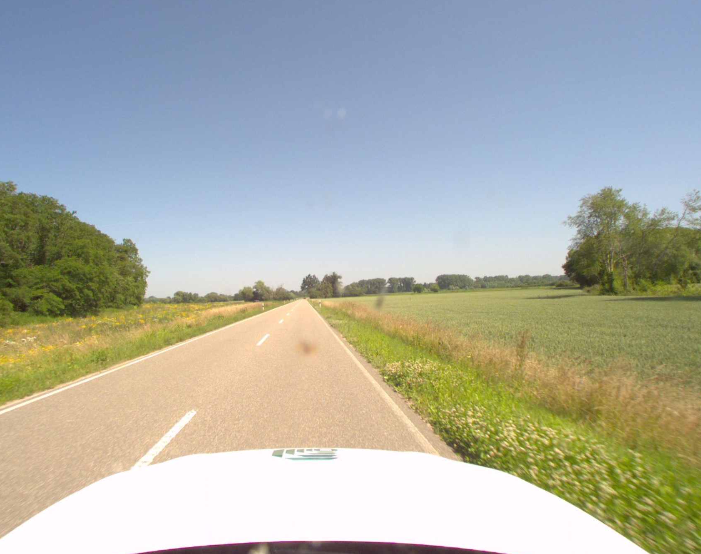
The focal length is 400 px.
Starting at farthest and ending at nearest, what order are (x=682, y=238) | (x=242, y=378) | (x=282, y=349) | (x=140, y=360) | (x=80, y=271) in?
1. (x=682, y=238)
2. (x=80, y=271)
3. (x=282, y=349)
4. (x=140, y=360)
5. (x=242, y=378)

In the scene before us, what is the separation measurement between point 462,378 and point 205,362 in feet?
19.7

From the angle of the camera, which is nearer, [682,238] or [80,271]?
[80,271]

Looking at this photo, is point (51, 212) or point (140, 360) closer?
point (140, 360)

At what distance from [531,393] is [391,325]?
9.93 meters

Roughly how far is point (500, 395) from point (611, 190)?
74528 millimetres

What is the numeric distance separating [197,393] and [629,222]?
248ft

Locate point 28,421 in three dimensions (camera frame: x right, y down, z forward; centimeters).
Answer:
(-419, 184, 464)

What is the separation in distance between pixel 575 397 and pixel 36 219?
6606cm

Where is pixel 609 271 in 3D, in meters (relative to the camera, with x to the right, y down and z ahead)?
(40.08, -0.71, 70.18)

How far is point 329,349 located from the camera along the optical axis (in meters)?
11.9

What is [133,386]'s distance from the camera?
680 cm

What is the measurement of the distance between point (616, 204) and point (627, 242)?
1554cm

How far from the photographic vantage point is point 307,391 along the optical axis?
647 centimetres

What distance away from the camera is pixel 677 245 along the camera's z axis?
67.8 meters

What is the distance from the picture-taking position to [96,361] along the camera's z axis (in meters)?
9.19

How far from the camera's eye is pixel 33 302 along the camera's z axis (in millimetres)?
52872

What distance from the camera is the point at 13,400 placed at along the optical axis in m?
5.88

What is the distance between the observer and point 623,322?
866 inches

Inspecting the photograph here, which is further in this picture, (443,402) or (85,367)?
(85,367)

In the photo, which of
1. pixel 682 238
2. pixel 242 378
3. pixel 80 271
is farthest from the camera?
pixel 682 238

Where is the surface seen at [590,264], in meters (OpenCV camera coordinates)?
(35.89, -1.79, 67.63)

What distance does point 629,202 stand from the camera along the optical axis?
66143 mm
